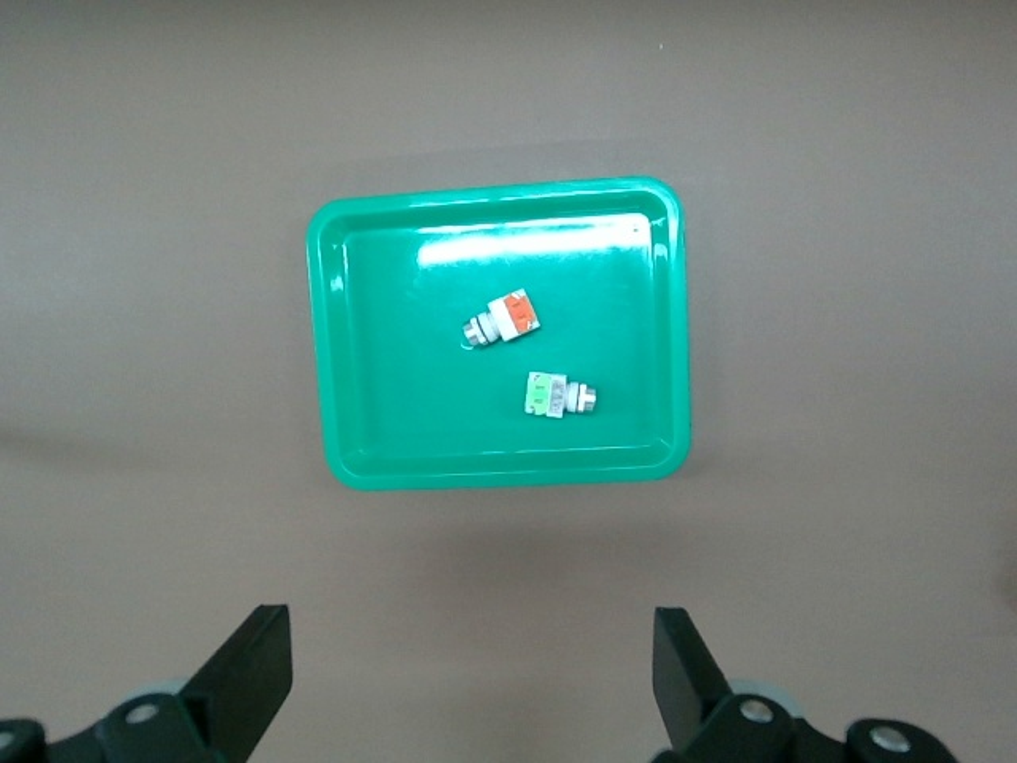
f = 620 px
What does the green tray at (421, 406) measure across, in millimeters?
333 millimeters
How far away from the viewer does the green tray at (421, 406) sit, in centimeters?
58.7 centimeters
